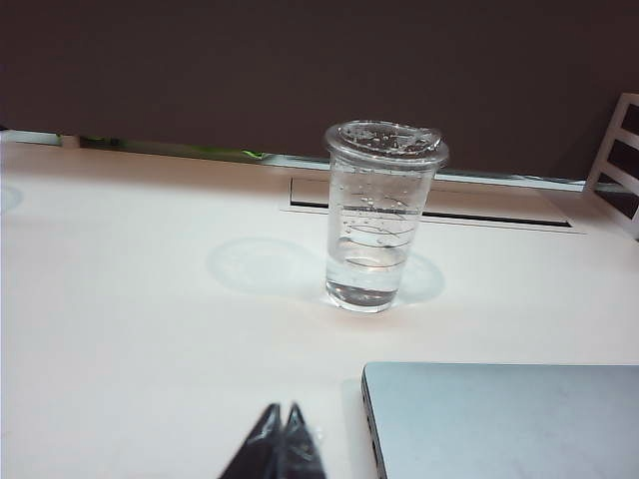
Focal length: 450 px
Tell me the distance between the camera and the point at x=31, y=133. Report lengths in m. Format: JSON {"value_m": 0.701}
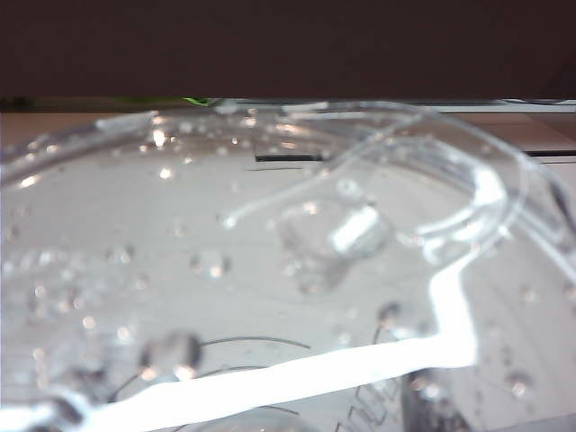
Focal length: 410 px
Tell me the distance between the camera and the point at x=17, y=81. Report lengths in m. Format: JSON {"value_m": 0.459}
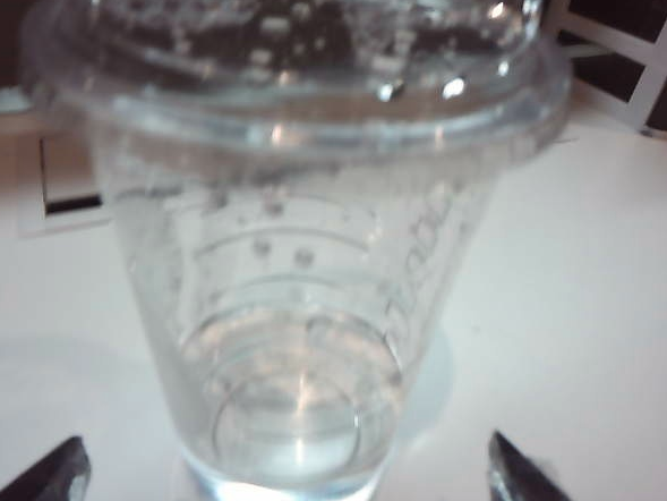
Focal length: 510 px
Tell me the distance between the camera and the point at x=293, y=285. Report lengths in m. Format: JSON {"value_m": 0.261}
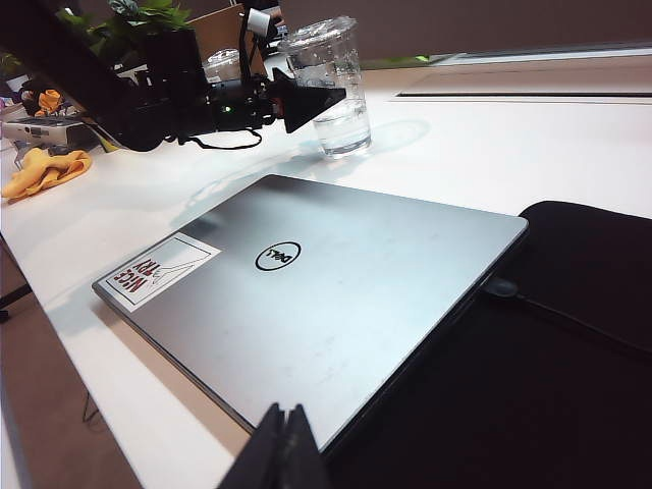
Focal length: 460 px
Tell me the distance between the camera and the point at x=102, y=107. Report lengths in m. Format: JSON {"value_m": 0.474}
